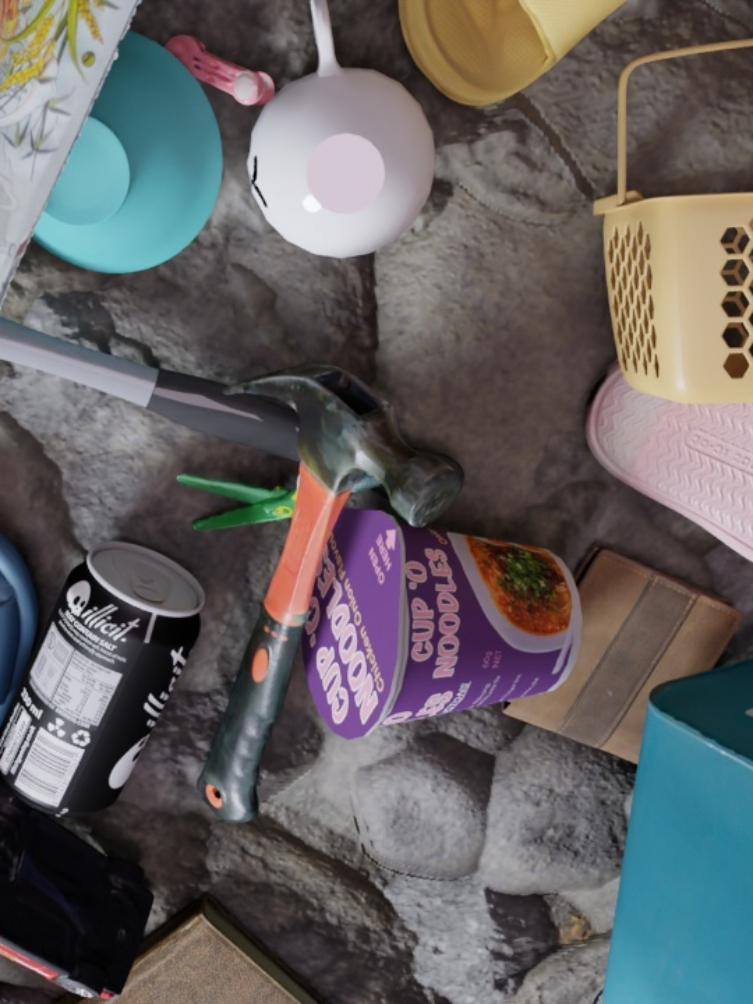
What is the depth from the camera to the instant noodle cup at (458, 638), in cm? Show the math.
Edge pixels: (306, 627), (581, 627)
Actual size parallel to the image plane ≈ 14.9 cm
Size in the image = 581 − 306 = 275 px
Focal length ≈ 1280 px
Depth = focal length × actual size ÷ size in the image = 1280 × 14.9 ÷ 275 = 69.4 cm
